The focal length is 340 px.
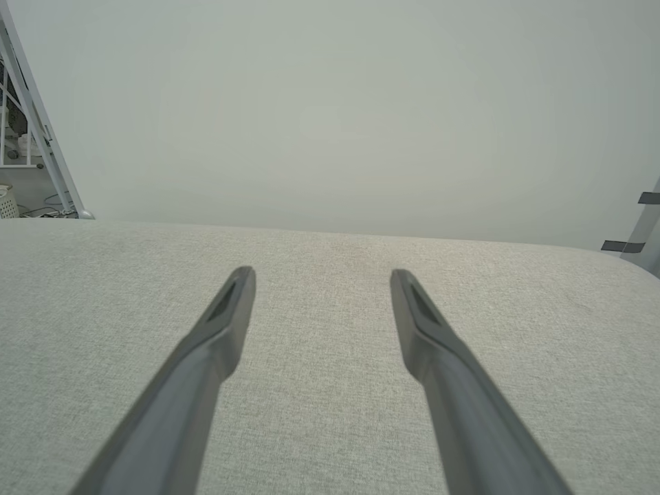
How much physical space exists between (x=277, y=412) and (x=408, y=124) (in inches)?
19.62

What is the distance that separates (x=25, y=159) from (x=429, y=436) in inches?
113.02

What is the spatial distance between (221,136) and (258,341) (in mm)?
496

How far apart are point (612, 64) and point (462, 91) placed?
0.656 ft

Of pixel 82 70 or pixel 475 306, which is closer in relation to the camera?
pixel 475 306

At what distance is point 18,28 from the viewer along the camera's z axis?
60.5 centimetres

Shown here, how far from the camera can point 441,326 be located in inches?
3.34

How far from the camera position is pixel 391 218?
0.67 metres

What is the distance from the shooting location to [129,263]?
1.268 ft

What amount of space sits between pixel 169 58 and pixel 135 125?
0.17 m

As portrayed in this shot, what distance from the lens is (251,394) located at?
0.24 metres

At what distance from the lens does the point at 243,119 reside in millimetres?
623

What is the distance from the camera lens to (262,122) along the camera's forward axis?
2.030 ft

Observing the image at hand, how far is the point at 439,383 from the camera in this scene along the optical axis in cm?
7.4

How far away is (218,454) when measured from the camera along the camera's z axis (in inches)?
8.16

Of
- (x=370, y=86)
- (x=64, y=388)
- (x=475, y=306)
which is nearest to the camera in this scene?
(x=64, y=388)

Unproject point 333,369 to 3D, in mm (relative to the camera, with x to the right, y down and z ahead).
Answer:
(3, 95, 264)

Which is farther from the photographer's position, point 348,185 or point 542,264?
point 348,185

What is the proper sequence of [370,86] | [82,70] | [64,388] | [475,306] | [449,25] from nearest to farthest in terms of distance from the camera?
[64,388], [475,306], [449,25], [370,86], [82,70]

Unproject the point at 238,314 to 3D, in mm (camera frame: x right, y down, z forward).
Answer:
(-24, 18, 88)

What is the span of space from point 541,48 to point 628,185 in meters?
0.27

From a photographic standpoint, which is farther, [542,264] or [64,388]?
[542,264]

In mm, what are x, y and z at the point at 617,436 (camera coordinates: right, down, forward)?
(193, 127, 228)
